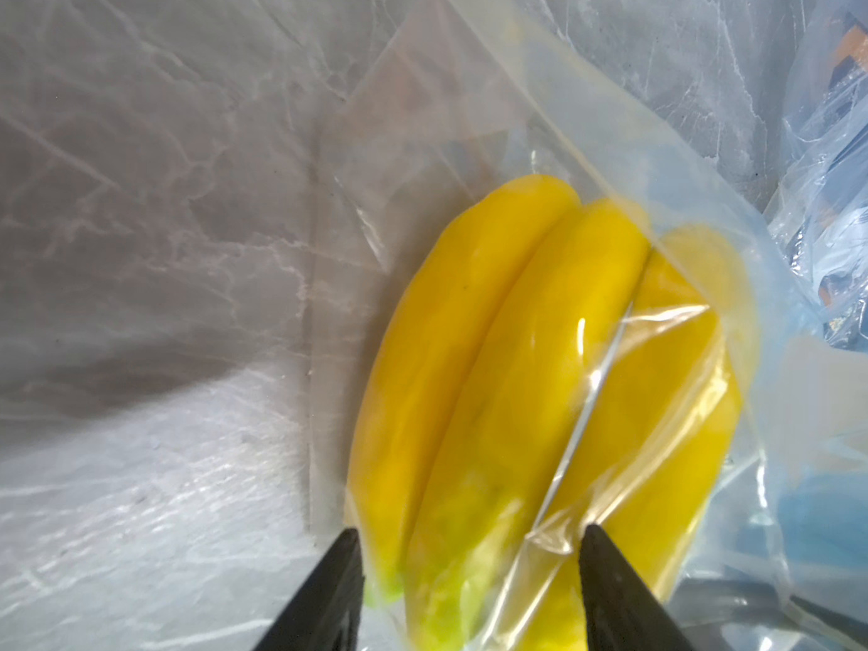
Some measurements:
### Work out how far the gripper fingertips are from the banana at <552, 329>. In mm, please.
50 millimetres

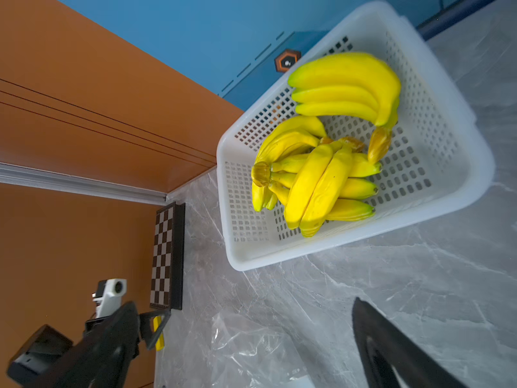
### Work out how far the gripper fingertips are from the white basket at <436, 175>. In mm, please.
310 millimetres

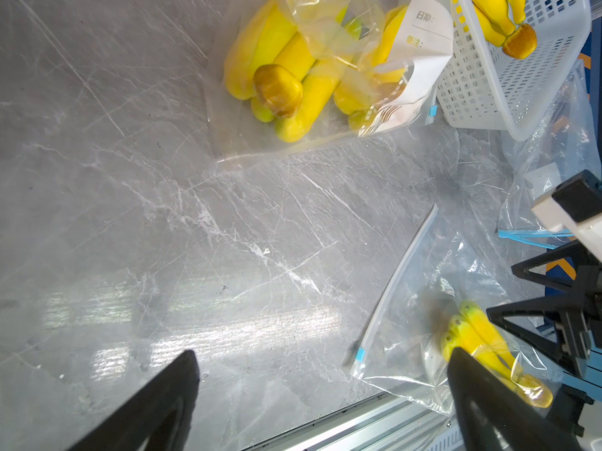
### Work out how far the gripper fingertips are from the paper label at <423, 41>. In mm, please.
214 millimetres

